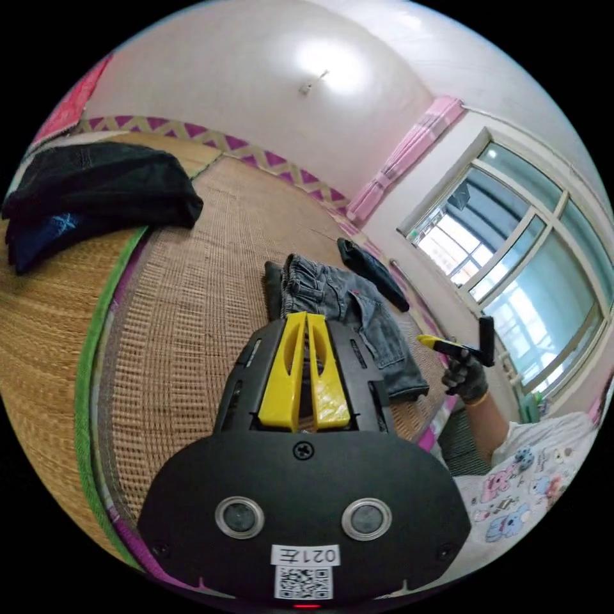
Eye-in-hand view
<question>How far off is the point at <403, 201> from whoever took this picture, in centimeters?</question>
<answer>142.9 centimeters.</answer>
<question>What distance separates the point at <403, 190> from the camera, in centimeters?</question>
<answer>141.9 centimeters.</answer>
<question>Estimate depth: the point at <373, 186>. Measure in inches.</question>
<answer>59.6 inches.</answer>
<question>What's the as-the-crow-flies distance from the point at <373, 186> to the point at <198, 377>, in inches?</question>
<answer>81.1 inches.</answer>
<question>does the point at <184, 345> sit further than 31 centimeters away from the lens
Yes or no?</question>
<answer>No.</answer>
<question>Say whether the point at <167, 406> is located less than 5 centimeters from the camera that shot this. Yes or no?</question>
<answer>No.</answer>
